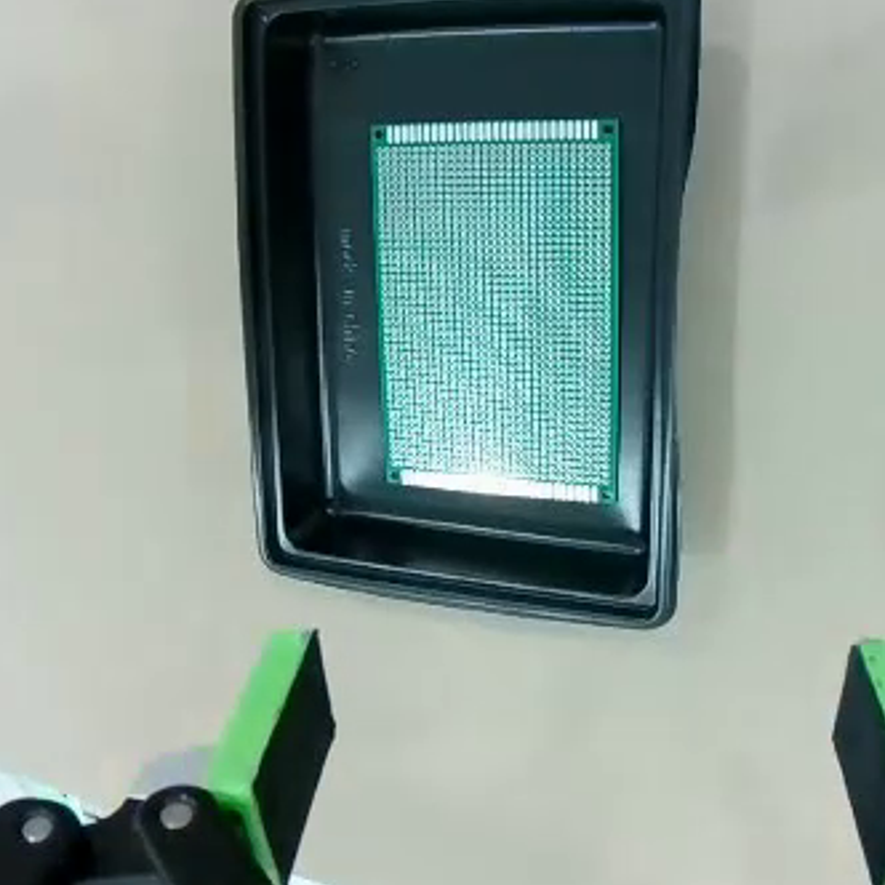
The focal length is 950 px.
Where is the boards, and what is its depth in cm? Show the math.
Pixel: (497, 307)
Edge pixels: (494, 120), (500, 493)
Size in the image = sqrt((500 - 494)^2 + (493 - 120)^2) = 373 px
Actual size ≈ 11.9 cm
Distance from the camera = focal length * actual size / size in the image = 950 * 11.9 / 373 = 30.3 cm
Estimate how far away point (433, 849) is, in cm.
36.6
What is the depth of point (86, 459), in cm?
36.1
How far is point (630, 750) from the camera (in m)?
0.327
